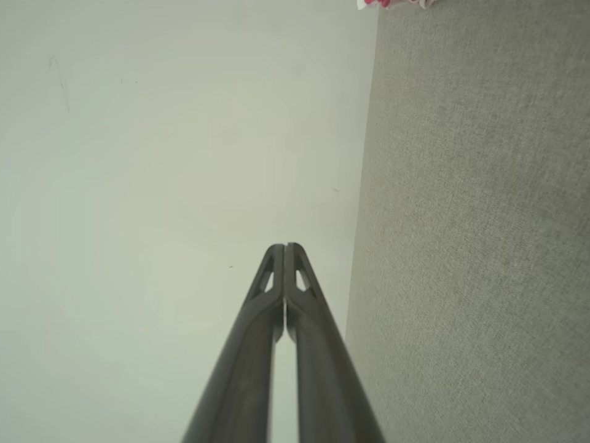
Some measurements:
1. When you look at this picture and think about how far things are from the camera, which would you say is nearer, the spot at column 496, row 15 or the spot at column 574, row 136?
The spot at column 574, row 136
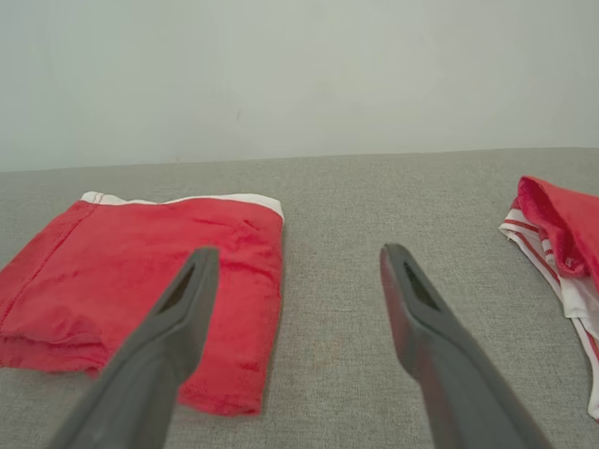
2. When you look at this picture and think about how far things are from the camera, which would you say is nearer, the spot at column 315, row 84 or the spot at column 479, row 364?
The spot at column 479, row 364
